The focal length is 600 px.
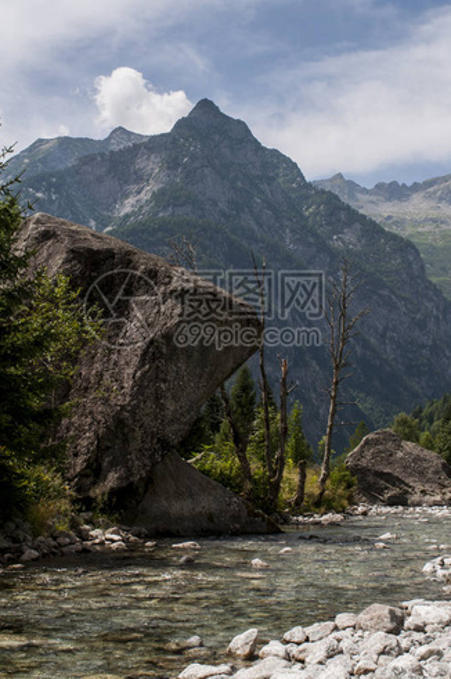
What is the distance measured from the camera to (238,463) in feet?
74.7

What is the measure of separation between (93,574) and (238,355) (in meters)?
8.98

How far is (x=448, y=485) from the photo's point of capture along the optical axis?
38.4 meters

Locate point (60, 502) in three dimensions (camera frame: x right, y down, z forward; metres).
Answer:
(-3.98, 3.90, 14.42)

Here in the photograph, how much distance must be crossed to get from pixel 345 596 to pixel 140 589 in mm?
3091

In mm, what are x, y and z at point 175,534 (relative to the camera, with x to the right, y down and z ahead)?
(-1417, 5400, 16867)

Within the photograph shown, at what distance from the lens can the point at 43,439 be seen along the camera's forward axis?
48.4ft

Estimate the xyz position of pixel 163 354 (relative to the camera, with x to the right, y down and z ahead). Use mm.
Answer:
(-1686, 391, 16271)

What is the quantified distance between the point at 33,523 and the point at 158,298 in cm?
676

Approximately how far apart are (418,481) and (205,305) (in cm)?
2654

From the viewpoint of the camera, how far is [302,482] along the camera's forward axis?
26.0 meters

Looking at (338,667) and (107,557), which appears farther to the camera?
(107,557)

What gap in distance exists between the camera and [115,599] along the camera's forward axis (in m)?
8.54

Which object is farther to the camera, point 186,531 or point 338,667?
point 186,531

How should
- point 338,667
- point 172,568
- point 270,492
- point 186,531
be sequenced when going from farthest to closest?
point 270,492, point 186,531, point 172,568, point 338,667

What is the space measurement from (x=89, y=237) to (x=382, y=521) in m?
16.3

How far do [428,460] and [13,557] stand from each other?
3301 centimetres

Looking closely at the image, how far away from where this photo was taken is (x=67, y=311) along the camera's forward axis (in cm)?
1659

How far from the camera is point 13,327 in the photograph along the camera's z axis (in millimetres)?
12253

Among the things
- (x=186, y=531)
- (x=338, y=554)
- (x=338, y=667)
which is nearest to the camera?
(x=338, y=667)

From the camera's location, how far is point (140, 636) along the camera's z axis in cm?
677

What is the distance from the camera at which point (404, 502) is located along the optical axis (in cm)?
3698

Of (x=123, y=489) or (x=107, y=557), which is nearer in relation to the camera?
(x=107, y=557)
